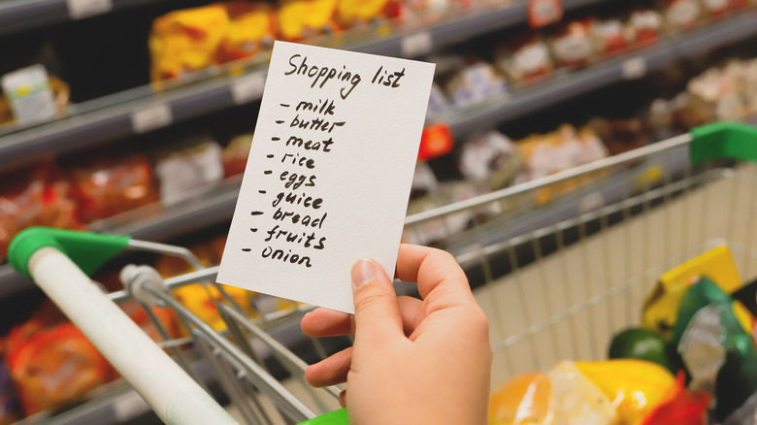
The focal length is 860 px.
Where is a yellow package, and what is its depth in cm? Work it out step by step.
Pixel: (681, 282)
Endpoints: (641, 314), (736, 269)
Size in pixels = sqrt((736 - 641)^2 + (314 - 269)^2) = 105 px
Actual size ≈ 11.3 cm
Depth = focal length * actual size / size in pixels = 860 * 11.3 / 105 = 92.6 cm
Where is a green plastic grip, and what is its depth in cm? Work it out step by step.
Pixel: (67, 245)
Endpoints: (9, 247), (128, 244)
Size in pixels = sqrt((128 - 9)^2 + (247 - 244)^2) = 119 px
Actual size ≈ 10.1 cm
Depth = focal length * actual size / size in pixels = 860 * 10.1 / 119 = 73.0 cm
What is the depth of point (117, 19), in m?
1.335
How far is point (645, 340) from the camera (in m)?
0.917
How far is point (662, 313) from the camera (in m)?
0.941
